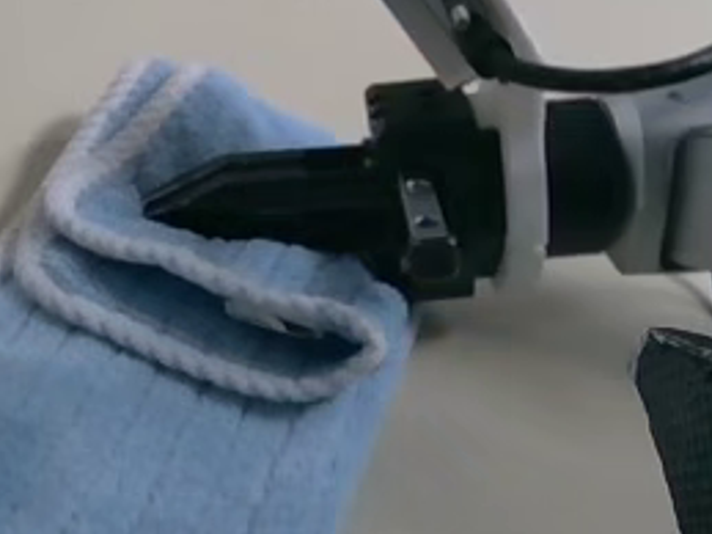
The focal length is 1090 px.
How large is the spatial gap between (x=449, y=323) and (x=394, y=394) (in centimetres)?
4.5

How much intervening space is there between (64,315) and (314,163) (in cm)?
8.6

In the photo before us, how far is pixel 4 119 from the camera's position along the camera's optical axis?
360 millimetres

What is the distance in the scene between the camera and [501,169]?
30.5 cm

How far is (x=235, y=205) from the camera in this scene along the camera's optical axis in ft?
1.015

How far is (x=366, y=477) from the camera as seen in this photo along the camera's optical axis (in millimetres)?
273

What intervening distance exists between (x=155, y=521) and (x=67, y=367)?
5.0 cm

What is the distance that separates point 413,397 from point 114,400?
90 millimetres

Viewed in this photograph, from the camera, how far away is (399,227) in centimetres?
30.7

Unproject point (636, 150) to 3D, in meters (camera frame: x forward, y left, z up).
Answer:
(0.315, -0.075, 0.032)

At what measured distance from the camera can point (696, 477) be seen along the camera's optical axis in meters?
0.098

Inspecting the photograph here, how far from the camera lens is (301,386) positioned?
278 millimetres

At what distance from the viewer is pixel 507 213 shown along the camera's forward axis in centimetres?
30.7

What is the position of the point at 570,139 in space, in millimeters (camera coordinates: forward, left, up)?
(315, -58, 36)
